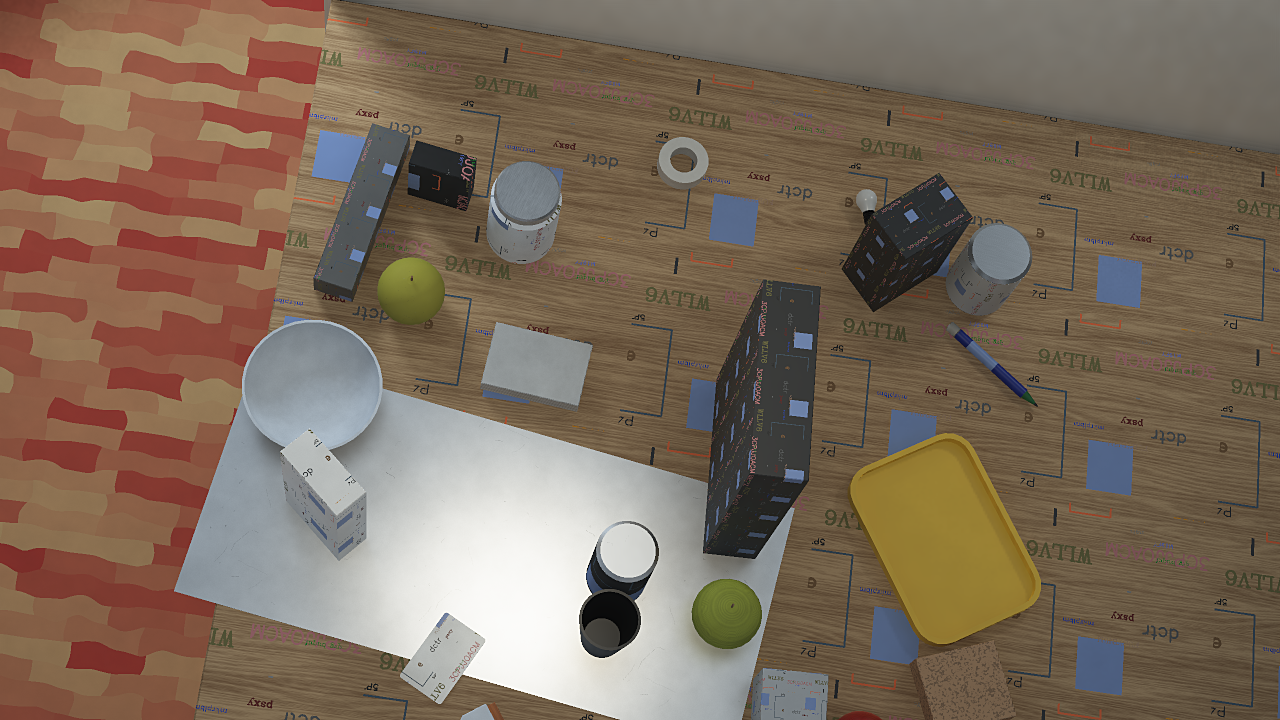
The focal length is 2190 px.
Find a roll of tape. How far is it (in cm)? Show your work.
Position in the image: (688, 150)
Opposite edges: (659, 155), (705, 170)
Apparent size = sqrt((705 - 659)^2 + (170 - 155)^2) = 48 px
True size ≈ 5.7 cm
Depth = focal length * true size / apparent size = 2190 * 5.7 / 48 = 260.1 cm
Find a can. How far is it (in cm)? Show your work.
Position in the image: (623, 559)
Opposite edges: (613, 588), (638, 523)
Apparent size = sqrt((638 - 613)^2 + (588 - 523)^2) = 70 px
True size ≈ 7.3 cm
Depth = focal length * true size / apparent size = 2190 * 7.3 / 70 = 228.4 cm
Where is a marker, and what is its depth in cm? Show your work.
Position in the image: (989, 362)
Opposite edges: (948, 325), (1037, 406)
Apparent size = sqrt((1037 - 948)^2 + (406 - 325)^2) = 120 px
True size ≈ 13.8 cm
Depth = focal length * true size / apparent size = 2190 * 13.8 / 120 = 251.8 cm
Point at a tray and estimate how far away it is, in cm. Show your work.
Position in the image: (944, 539)
Opposite edges: (900, 451), (988, 626)
Apparent size = sqrt((988 - 900)^2 + (626 - 451)^2) = 196 px
True size ≈ 21.8 cm
Depth = focal length * true size / apparent size = 2190 * 21.8 / 196 = 243.6 cm
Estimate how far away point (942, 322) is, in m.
2.543
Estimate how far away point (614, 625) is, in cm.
237.7
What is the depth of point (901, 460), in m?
2.478
